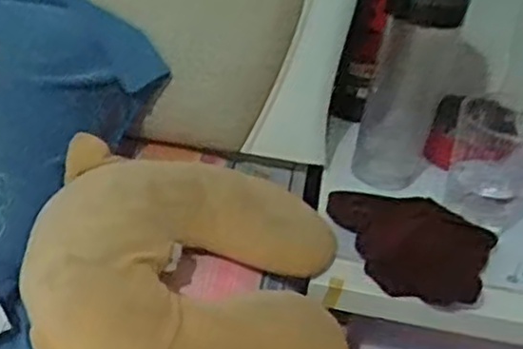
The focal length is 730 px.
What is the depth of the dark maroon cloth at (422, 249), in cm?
70.6
